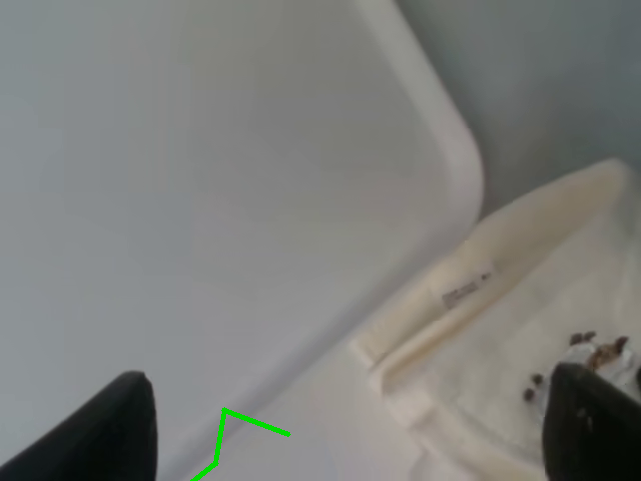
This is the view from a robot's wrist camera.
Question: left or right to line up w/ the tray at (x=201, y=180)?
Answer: left

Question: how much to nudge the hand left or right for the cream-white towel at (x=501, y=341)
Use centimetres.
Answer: 7.5 cm right

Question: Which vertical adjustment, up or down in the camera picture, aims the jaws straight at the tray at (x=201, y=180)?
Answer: up

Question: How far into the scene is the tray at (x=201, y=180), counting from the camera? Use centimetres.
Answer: 22.2 cm

